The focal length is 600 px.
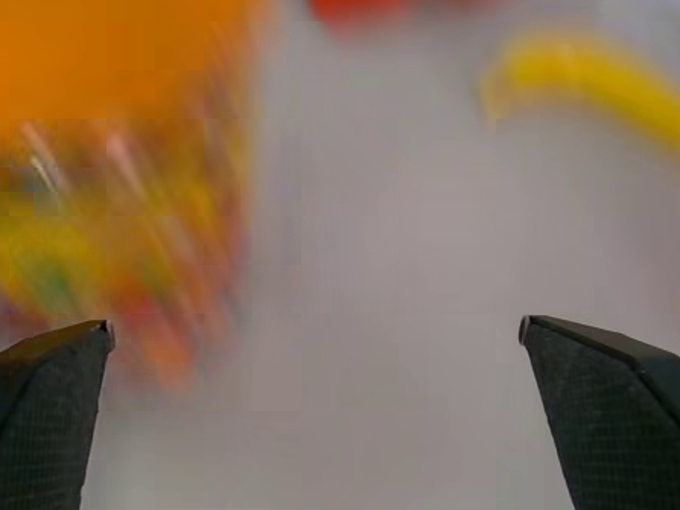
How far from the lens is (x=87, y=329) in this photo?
0.093 metres

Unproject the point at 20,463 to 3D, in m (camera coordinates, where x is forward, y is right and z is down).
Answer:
(0.065, -0.036, 0.024)

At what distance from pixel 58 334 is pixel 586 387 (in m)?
0.078

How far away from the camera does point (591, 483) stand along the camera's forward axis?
0.083 meters

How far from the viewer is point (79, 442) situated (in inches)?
3.33

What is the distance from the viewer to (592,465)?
0.275ft

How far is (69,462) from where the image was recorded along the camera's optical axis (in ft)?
0.262

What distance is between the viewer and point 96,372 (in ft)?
0.307

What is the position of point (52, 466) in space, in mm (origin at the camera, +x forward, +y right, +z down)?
(73, -37, 27)

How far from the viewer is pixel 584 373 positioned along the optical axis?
0.284 ft

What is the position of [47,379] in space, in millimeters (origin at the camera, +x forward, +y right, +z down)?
(73, -37, 16)

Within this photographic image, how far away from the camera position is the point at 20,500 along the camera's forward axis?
64 millimetres

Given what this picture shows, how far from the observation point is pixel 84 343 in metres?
0.088
